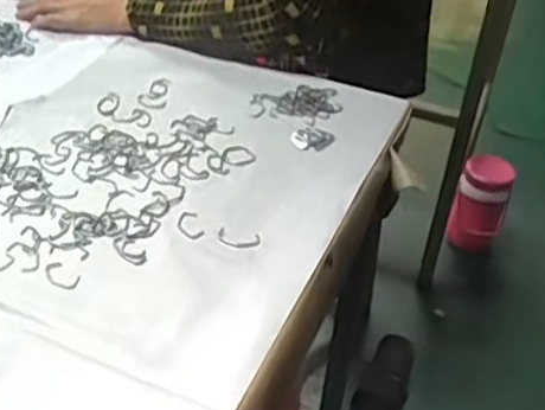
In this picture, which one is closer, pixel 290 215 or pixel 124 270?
pixel 124 270

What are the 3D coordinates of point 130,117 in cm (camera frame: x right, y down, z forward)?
(-15.1, -9.3, 81.2)

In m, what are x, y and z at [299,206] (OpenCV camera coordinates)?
(0.025, 0.002, 0.735)

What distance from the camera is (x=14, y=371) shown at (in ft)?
1.85

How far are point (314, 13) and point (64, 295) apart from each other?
1.339 ft

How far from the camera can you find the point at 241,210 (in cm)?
70.3

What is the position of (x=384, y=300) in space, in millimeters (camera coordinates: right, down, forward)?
(224, 192, 1567)

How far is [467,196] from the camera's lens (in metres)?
1.70

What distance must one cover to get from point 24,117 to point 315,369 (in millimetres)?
895

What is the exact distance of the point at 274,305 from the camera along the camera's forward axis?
65.7 cm

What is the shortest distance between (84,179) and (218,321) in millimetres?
208

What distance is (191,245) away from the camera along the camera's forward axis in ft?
2.23

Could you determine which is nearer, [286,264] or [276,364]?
[276,364]

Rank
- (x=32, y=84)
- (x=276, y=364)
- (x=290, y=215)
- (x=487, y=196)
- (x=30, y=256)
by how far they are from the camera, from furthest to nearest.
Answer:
(x=487, y=196) → (x=32, y=84) → (x=290, y=215) → (x=30, y=256) → (x=276, y=364)

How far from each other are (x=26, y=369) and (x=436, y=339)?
1.21 m

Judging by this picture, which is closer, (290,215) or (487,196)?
(290,215)

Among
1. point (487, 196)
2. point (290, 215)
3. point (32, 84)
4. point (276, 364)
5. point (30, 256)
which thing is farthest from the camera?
point (487, 196)

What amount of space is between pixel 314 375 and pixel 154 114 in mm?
843

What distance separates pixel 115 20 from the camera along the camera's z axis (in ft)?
3.06

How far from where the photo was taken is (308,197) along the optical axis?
75.3 centimetres

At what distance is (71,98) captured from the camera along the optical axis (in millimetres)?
834

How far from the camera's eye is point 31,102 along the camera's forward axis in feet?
2.69

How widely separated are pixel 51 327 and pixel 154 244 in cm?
12.0
